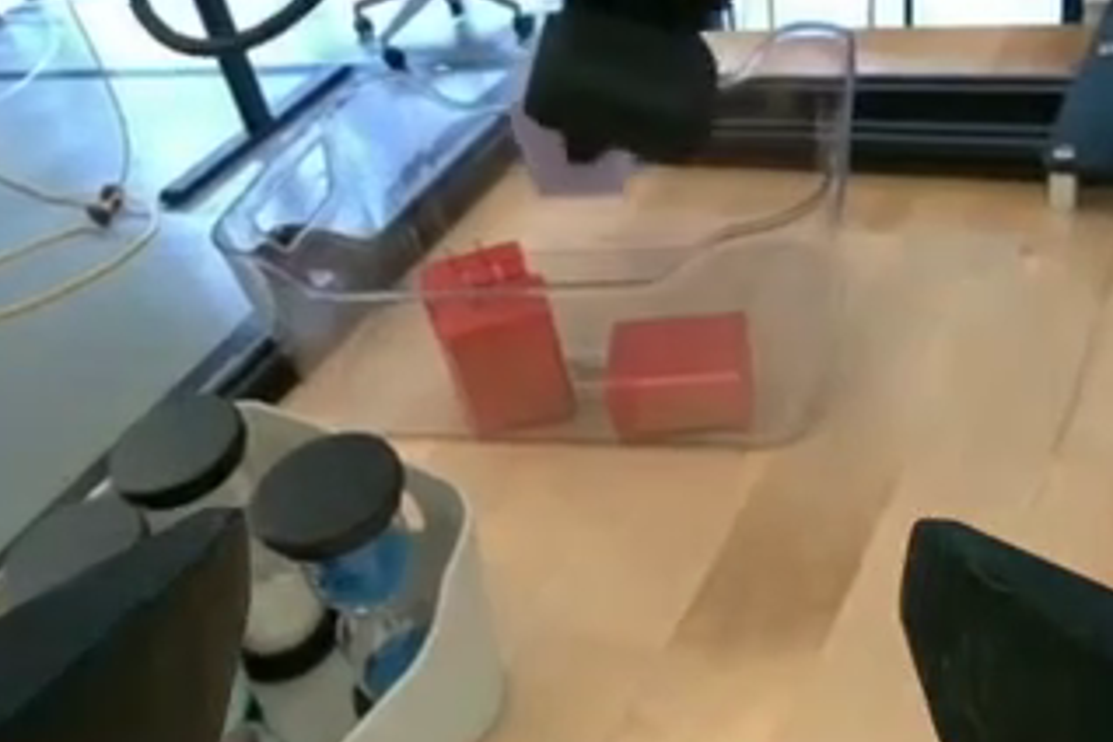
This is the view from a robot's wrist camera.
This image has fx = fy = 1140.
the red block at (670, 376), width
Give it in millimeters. About 56 millimeters
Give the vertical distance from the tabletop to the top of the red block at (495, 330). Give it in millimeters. About 81 millimeters
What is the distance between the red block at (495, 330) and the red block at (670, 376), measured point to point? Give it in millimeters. About 72 millimeters
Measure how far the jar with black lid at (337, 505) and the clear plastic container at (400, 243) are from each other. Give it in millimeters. About 315 millimeters
